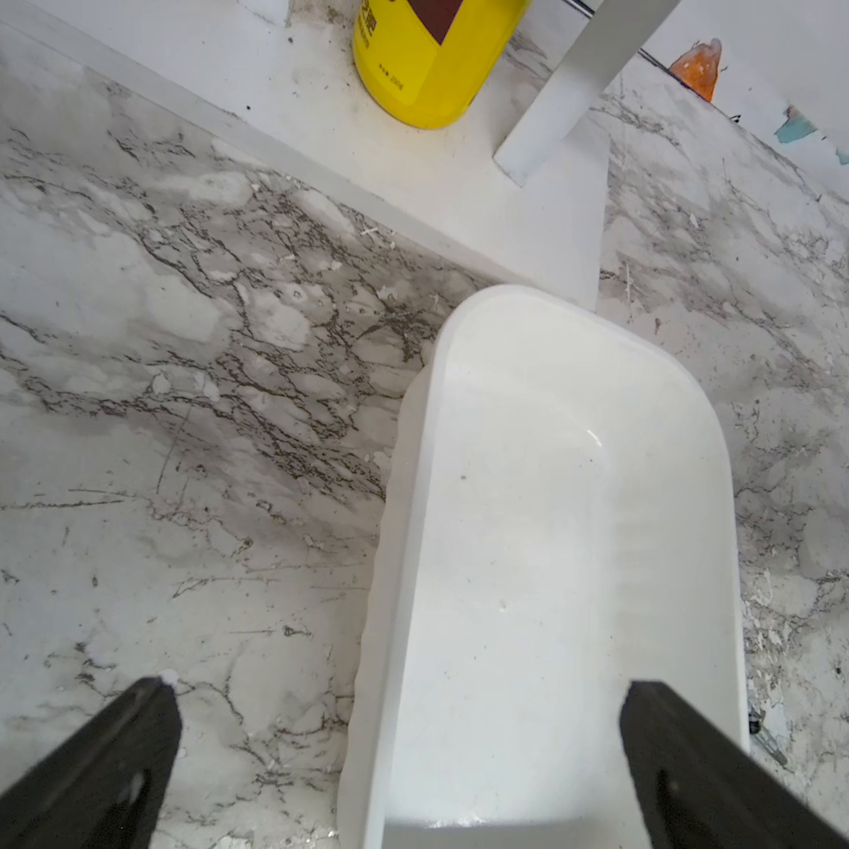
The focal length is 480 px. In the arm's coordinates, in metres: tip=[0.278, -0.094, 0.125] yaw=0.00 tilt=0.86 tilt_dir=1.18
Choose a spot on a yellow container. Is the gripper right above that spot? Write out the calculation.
Yellow container: at (426, 45)
Spot straight below the gripper: (284, 649)
Offset right in the image ≈ 0.034 m
Offset up in the image ≈ 0.247 m
Image right, in the arm's axes = (cos(yaw), sin(yaw)) = (cos(0.00), sin(0.00)) = (1.000, 0.000)
Image up, in the arm's axes = (-sin(yaw), cos(yaw)) = (0.000, 1.000)
Move = offset right × image right + offset up × image up = 0.034 × (1.000, 0.000) + 0.247 × (0.000, 1.000) = (0.034, 0.247) m
Target = tip + move = (0.278, -0.094) + (0.034, 0.247) = (0.312, 0.153) m
Distance to move = √(0.034² + 0.247²) = 0.249 m
Lined up (within 0.02 m)? 0.249 ≥ 0.02, so no
